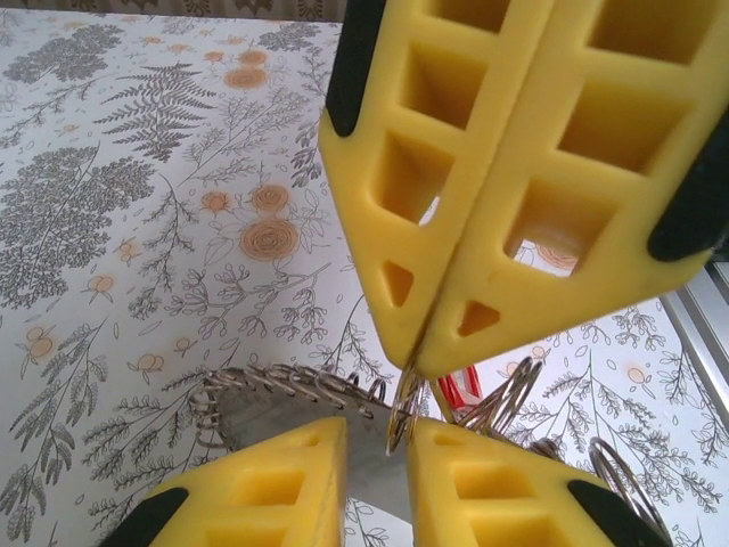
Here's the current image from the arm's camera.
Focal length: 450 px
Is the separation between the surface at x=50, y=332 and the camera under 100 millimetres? No.
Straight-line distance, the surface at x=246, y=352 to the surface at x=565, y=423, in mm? About 175 millimetres.
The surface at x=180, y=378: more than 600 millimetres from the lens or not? No.
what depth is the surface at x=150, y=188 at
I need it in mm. About 327 millimetres.
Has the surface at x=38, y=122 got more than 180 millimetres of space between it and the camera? Yes.
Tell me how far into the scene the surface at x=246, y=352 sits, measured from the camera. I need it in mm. About 247 millimetres.
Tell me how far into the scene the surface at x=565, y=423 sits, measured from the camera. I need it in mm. About 230 millimetres.
